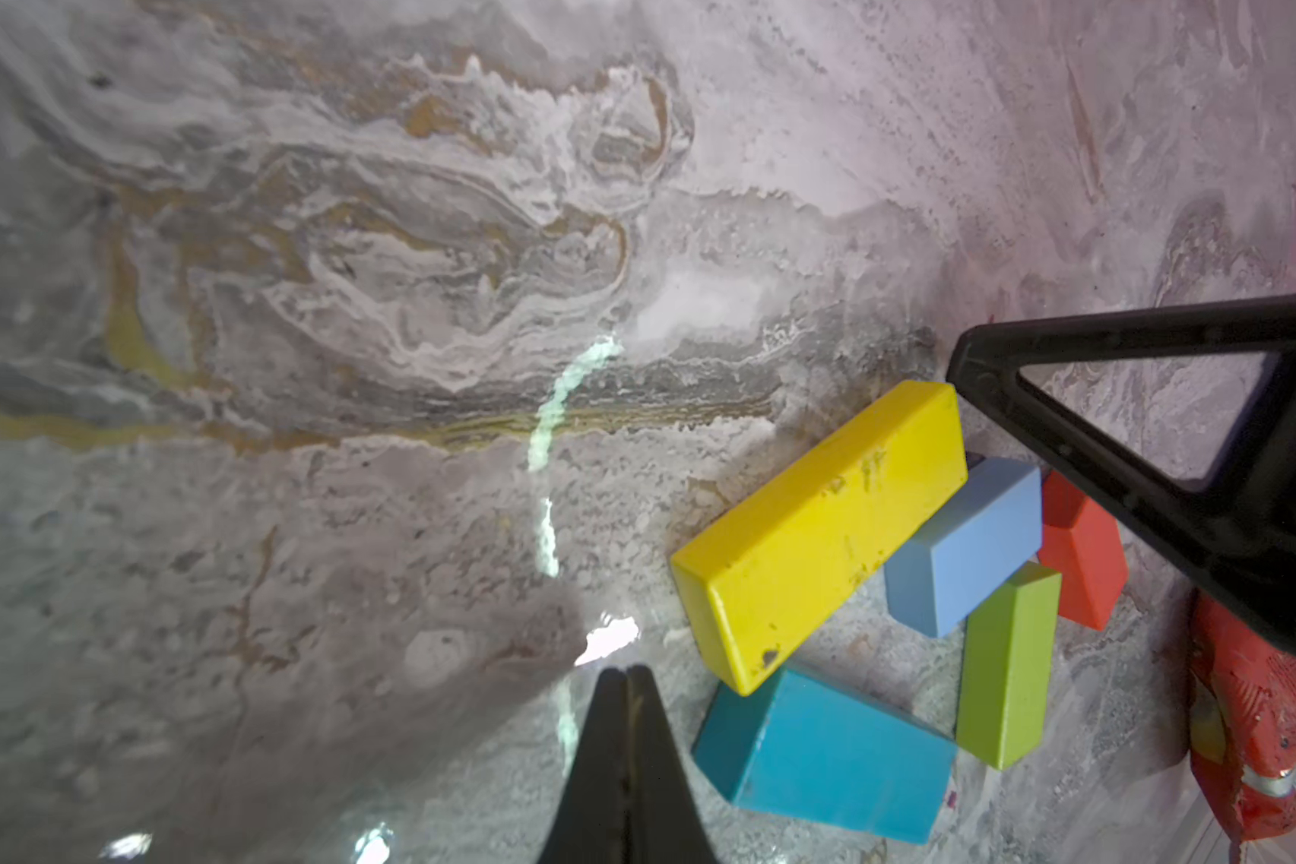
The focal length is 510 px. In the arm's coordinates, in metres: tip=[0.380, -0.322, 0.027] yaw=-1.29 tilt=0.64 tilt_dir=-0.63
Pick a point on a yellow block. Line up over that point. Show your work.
Yellow block: pixel (776, 564)
Spot straight below the gripper: (596, 657)
Offset right in the image: about 0.034 m
Offset up in the image: about 0.016 m
Image right, in the arm's axes = (cos(yaw), sin(yaw)) = (cos(-1.29), sin(-1.29)) = (0.277, -0.961)
Image up, in the arm's axes = (-sin(yaw), cos(yaw)) = (0.961, 0.277)
Move = offset right * image right + offset up * image up = 0.034 * (0.277, -0.961) + 0.016 * (0.961, 0.277) = (0.025, -0.028) m
Goal = tip + move = (0.380, -0.322) + (0.025, -0.028) = (0.405, -0.350) m
Length of the move = sqrt(0.025^2 + (-0.028)^2) = 0.038 m
Lined up already (within 0.02 m)? 0.038 >= 0.02, so no
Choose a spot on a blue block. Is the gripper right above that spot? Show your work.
Blue block: pixel (806, 751)
Spot straight below the gripper: (596, 657)
Offset right in the image: about 0.047 m
Offset up in the image: about -0.029 m
Image right, in the arm's axes = (cos(yaw), sin(yaw)) = (cos(-1.29), sin(-1.29)) = (0.277, -0.961)
Image up, in the arm's axes = (-sin(yaw), cos(yaw)) = (0.961, 0.277)
Move = offset right * image right + offset up * image up = 0.047 * (0.277, -0.961) + (-0.029) * (0.961, 0.277) = (-0.015, -0.053) m
Goal = tip + move = (0.380, -0.322) + (-0.015, -0.053) = (0.365, -0.375) m
Length of the move = sqrt((-0.015)^2 + (-0.053)^2) = 0.055 m
Lined up (within 0.02 m)? 0.055 >= 0.02, so no
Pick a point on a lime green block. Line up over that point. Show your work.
Lime green block: pixel (1014, 621)
Spot straight below the gripper: (596, 657)
Offset right in the image: about 0.147 m
Offset up in the image: about -0.026 m, after correcting for the viewing angle (in raw pixels, the point is above the landing spot)
Image right, in the arm's axes = (cos(yaw), sin(yaw)) = (cos(-1.29), sin(-1.29)) = (0.277, -0.961)
Image up, in the arm's axes = (-sin(yaw), cos(yaw)) = (0.961, 0.277)
Move = offset right * image right + offset up * image up = 0.147 * (0.277, -0.961) + (-0.026) * (0.961, 0.277) = (0.016, -0.148) m
Goal = tip + move = (0.380, -0.322) + (0.016, -0.148) = (0.396, -0.470) m
Length of the move = sqrt(0.016^2 + (-0.148)^2) = 0.149 m
Lined up already (within 0.02 m)? 0.149 >= 0.02, so no
